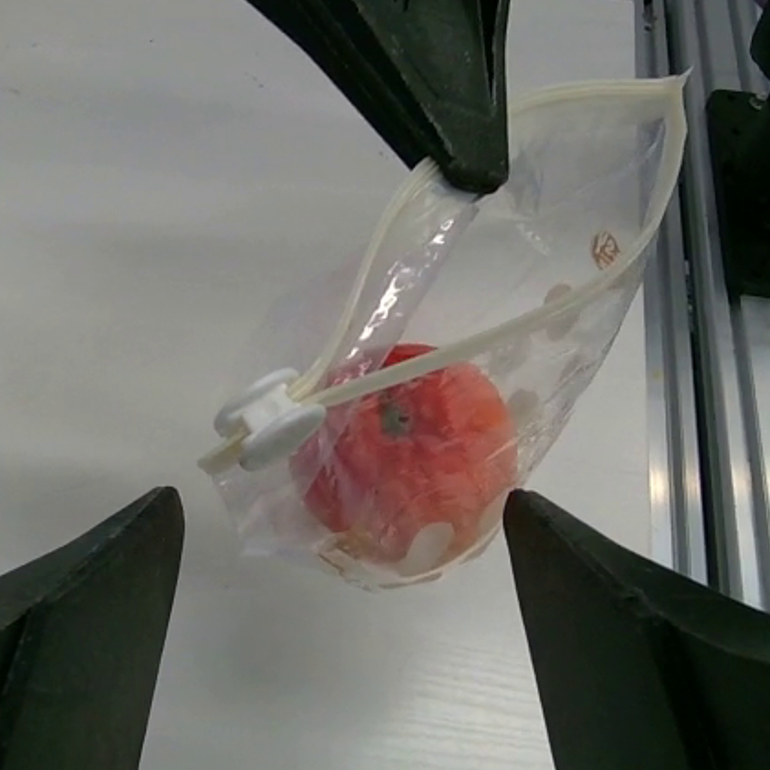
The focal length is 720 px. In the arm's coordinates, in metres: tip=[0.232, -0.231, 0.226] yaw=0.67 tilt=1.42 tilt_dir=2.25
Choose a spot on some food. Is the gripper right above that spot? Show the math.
Food: pixel (406, 472)
Where the gripper would land: (352, 583)
Offset right in the image ≈ 0.013 m
Offset up in the image ≈ 0.018 m
Image right, in the arm's axes = (cos(yaw), sin(yaw)) = (cos(0.67), sin(0.67)) = (0.784, 0.621)
Image up, in the arm's axes = (-sin(yaw), cos(yaw)) = (-0.621, 0.784)
Move = offset right · image right + offset up · image up = 0.013 · (0.784, 0.621) + 0.018 · (-0.621, 0.784) = (-0.001, 0.022) m
Goal = tip + move = (0.232, -0.231) + (-0.001, 0.022) = (0.231, -0.209) m
Length of the move = √((-0.001)² + 0.022²) = 0.022 m
Lined up (within 0.02 m)? 0.022 ≥ 0.02, so no
